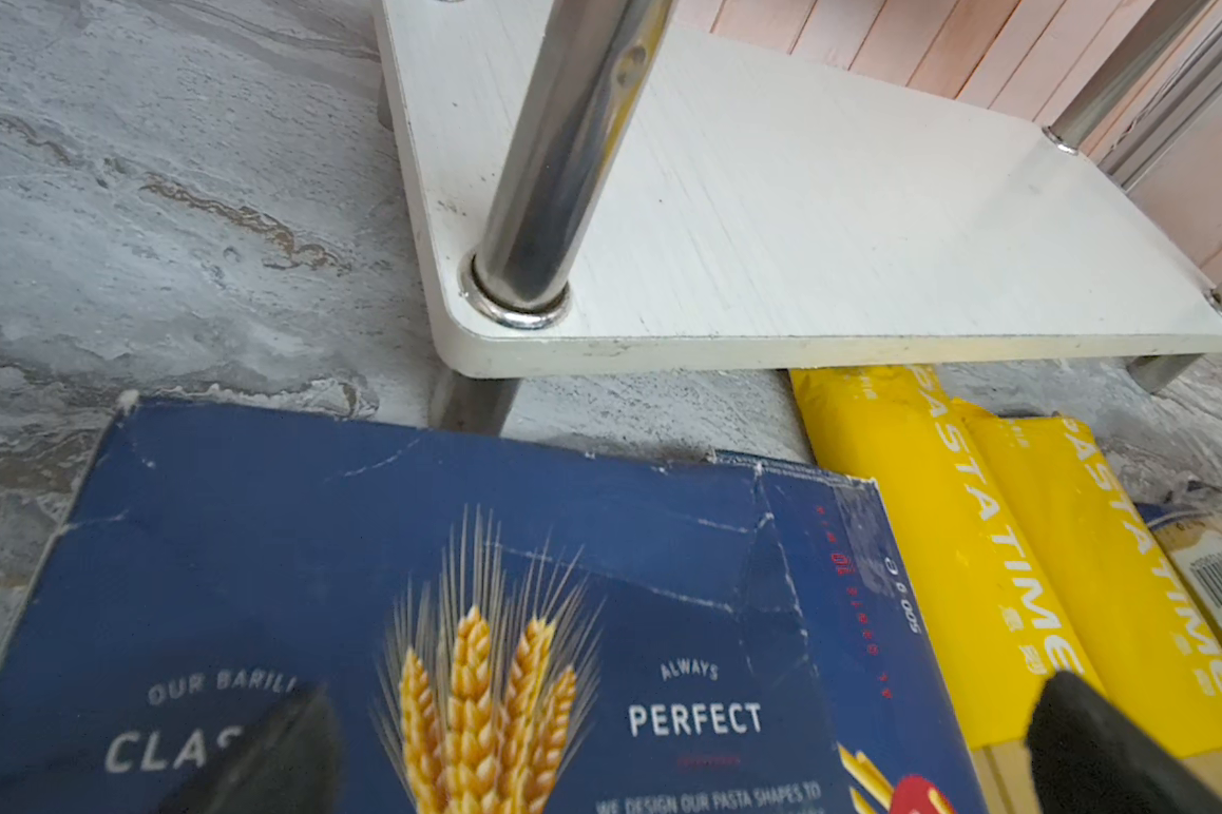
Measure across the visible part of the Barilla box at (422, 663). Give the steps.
Real size ~ 20.0 cm
Edges: (1, 663), (934, 663)
Apparent size = 934 - 1 = 933 px
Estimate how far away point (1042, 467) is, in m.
0.321
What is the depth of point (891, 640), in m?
0.198
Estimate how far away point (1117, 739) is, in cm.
8.1
